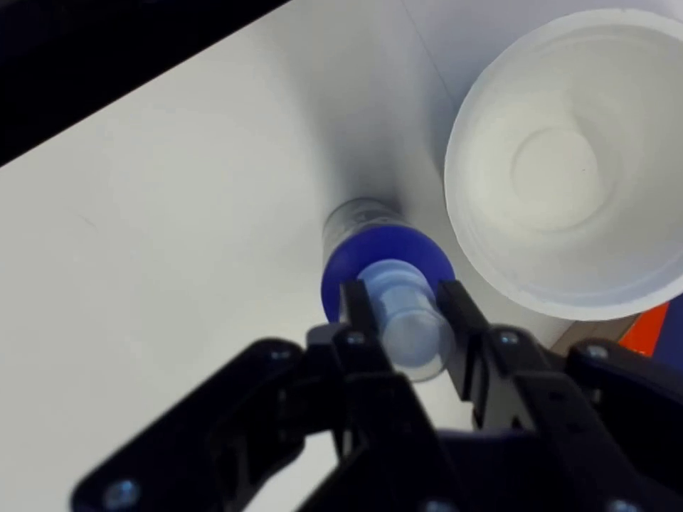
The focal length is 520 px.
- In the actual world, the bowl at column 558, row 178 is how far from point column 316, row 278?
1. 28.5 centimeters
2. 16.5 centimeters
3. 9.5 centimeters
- 2
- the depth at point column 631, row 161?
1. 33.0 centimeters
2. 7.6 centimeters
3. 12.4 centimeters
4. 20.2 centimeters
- 1
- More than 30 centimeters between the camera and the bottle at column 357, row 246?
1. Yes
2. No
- 2
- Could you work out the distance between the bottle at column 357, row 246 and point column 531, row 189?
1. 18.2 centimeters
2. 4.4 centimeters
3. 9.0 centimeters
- 1
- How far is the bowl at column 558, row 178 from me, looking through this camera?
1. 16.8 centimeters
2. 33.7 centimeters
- 2
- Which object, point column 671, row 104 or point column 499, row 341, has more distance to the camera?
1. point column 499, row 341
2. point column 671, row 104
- 2
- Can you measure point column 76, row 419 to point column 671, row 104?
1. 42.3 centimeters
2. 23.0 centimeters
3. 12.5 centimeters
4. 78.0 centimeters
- 1
